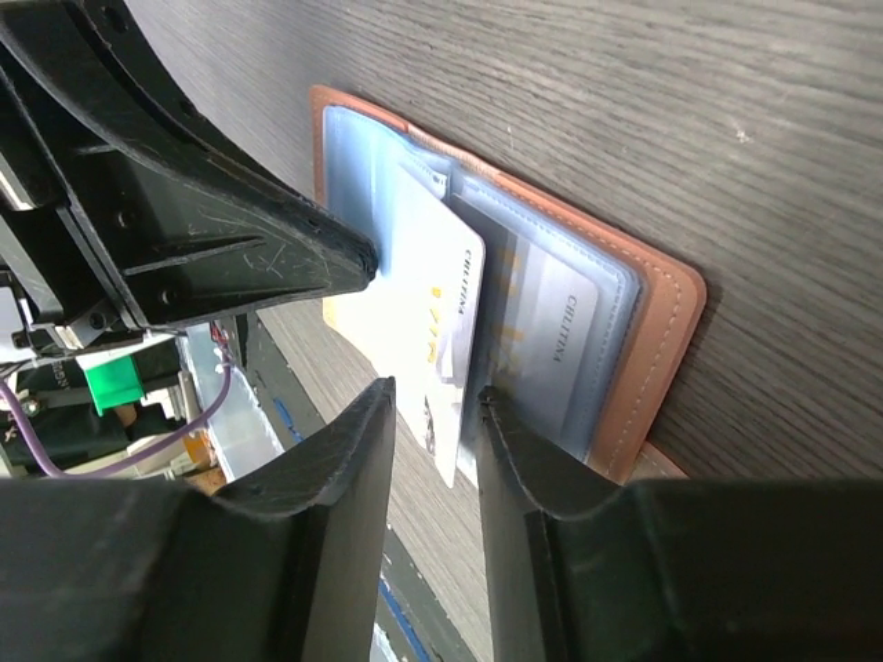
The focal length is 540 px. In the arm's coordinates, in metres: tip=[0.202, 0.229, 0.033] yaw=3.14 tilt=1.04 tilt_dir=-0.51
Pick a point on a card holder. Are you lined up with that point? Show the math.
Card holder: at (664, 317)
Spot straight below the gripper: (463, 385)
Offset right in the image ≈ 0.052 m
Offset up in the image ≈ 0.038 m
Image right, in the arm's axes = (cos(yaw), sin(yaw)) = (cos(3.14), sin(3.14)) = (-1.000, 0.002)
Image up, in the arm's axes = (-sin(yaw), cos(yaw)) = (-0.002, -1.000)
Move = offset right * image right + offset up * image up = 0.052 * (-1.000, 0.002) + 0.038 * (-0.002, -1.000) = (-0.052, -0.038) m
Goal = tip + move = (0.202, 0.229) + (-0.052, -0.038) = (0.150, 0.191) m
Distance to move = sqrt((-0.052)^2 + (-0.038)^2) = 0.064 m
Lined up (within 0.02 m)? 0.064 >= 0.02, so no
